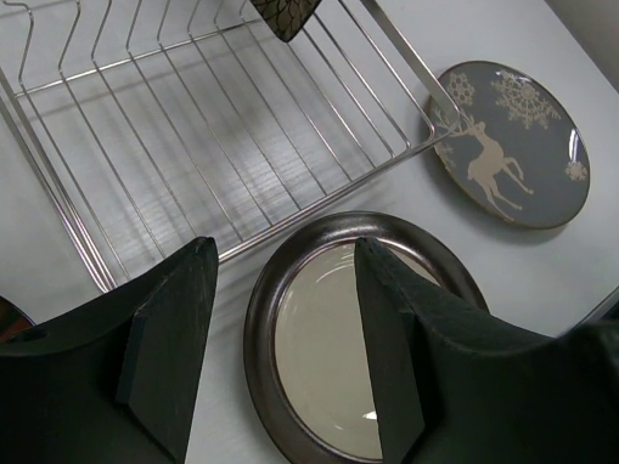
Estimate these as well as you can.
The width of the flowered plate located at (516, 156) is 21.5 cm.
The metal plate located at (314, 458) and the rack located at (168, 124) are 29.9 cm apart.
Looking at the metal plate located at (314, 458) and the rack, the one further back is the rack.
